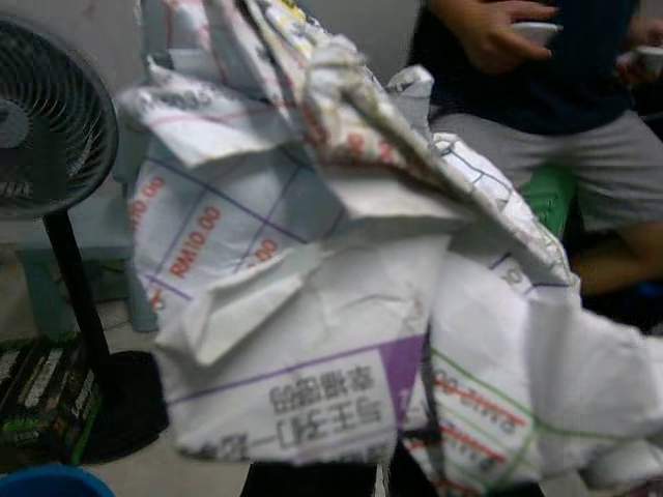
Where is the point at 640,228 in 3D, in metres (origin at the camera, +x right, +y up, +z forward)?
(0.588, 0.035, 0.791)

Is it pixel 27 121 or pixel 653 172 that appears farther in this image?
pixel 653 172

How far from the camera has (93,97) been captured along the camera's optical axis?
0.55 meters

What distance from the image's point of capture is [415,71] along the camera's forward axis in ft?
0.25

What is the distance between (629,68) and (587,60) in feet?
0.41

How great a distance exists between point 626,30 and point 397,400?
865mm

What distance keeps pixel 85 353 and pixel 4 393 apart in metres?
0.13

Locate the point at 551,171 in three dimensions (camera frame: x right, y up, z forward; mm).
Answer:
(411, 140, 778)

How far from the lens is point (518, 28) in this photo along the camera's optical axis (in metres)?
0.59

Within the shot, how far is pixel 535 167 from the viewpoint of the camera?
736mm

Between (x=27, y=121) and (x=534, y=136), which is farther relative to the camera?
(x=534, y=136)

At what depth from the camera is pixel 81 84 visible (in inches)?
21.13

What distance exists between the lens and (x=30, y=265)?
91.2 cm

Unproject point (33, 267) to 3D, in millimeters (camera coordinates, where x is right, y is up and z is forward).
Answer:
(-660, -47, 918)

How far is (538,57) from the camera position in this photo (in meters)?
0.60

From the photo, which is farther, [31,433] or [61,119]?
[31,433]

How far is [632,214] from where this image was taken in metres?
0.78

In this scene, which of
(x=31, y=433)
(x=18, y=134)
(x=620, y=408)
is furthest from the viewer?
(x=31, y=433)

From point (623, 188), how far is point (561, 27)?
1.065ft

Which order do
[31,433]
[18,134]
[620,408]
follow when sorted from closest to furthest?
[620,408] < [18,134] < [31,433]

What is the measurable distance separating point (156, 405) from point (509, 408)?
0.99 m

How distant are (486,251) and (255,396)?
41 mm

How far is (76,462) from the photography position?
769 millimetres
